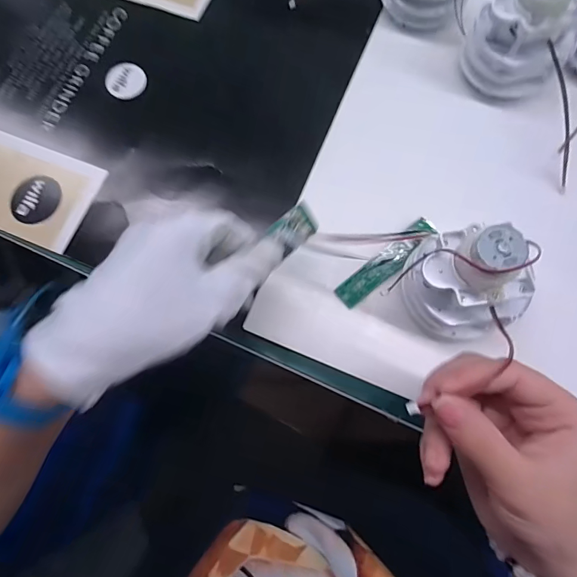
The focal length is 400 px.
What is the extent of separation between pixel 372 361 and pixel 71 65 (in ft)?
1.167

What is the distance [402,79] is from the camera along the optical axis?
34.3 cm

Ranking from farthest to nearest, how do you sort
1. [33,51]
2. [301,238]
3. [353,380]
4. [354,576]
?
[33,51], [354,576], [353,380], [301,238]

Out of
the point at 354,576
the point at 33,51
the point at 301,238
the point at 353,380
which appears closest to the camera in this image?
the point at 301,238

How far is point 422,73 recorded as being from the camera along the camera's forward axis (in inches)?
13.33

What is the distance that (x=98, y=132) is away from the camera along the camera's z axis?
0.324 metres

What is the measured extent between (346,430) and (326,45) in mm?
366

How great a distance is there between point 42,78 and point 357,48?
0.274m

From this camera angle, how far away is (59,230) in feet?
1.002

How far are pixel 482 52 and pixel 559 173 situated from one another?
0.104 meters

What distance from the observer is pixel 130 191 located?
30.9 cm

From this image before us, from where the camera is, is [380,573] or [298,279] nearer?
[298,279]

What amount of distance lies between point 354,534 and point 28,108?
0.449 m

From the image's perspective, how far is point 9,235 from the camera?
0.310 metres

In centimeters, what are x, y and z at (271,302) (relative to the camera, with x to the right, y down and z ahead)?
(-1.2, 0.9, 27.9)

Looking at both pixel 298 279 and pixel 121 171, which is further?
pixel 121 171

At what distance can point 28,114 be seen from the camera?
0.329 m

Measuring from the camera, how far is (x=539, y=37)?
0.263 metres

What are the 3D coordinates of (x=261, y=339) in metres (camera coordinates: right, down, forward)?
(-0.019, 0.034, 0.277)

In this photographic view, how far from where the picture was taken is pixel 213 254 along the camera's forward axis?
210mm

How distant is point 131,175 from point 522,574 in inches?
13.72

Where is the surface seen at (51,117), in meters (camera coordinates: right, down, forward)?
(-0.202, -0.146, 0.329)
